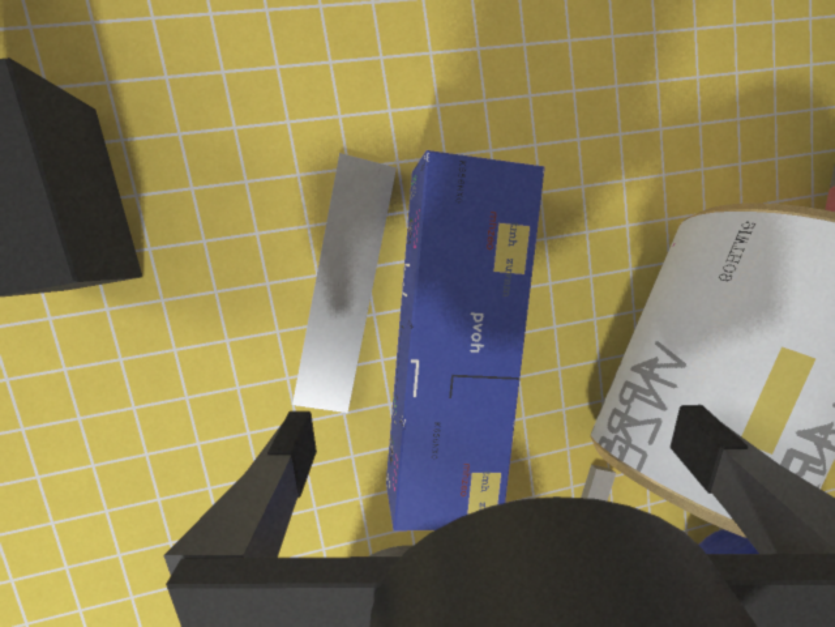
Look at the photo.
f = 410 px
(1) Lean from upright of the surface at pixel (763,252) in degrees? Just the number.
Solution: 37
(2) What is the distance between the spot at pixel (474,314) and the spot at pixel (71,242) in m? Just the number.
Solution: 0.129
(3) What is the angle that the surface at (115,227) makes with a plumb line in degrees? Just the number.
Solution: 0
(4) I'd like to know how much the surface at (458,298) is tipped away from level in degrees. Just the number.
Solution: 0
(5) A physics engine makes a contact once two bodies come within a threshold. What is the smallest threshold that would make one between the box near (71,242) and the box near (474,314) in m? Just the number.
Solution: 0.103
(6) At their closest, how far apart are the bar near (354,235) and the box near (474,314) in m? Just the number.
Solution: 0.007
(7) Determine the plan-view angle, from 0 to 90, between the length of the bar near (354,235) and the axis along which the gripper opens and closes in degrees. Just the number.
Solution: 77
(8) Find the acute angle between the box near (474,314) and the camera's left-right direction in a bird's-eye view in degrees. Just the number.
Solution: 85
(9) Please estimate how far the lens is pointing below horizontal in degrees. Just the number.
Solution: 78
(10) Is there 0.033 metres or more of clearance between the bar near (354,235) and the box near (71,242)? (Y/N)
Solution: Y
